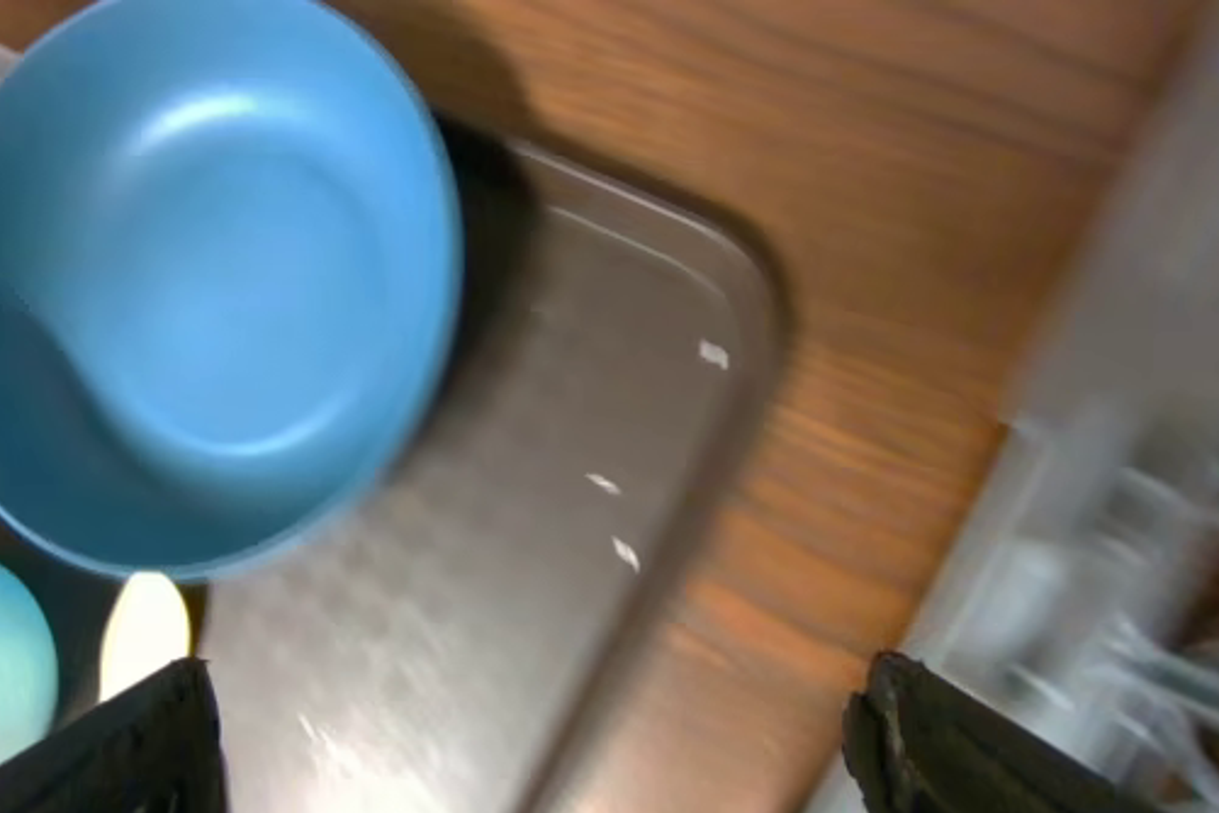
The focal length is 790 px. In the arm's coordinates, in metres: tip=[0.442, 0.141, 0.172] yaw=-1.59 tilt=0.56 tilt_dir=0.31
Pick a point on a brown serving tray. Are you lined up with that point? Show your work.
Brown serving tray: pixel (414, 646)
Going straight down, the gripper lands at: (630, 585)
Error right in the image ~ -0.079 m
Error up in the image ~ -0.024 m
Image right, in the arm's axes = (cos(yaw), sin(yaw)) = (cos(-1.59), sin(-1.59)) = (-0.019, -1.000)
Image up, in the arm's axes = (-sin(yaw), cos(yaw)) = (1.000, -0.019)
Move = error right * image right + error up * image up = -0.079 * (-0.019, -1.000) + (-0.024) * (1.000, -0.019) = (-0.022, 0.079) m
Goal = tip + move = (0.442, 0.141) + (-0.022, 0.079) = (0.420, 0.220) m
Distance to move = sqrt((-0.022)**2 + 0.079**2) = 0.082 m
Lined up (within 0.02 m)? 0.082 >= 0.02, so no
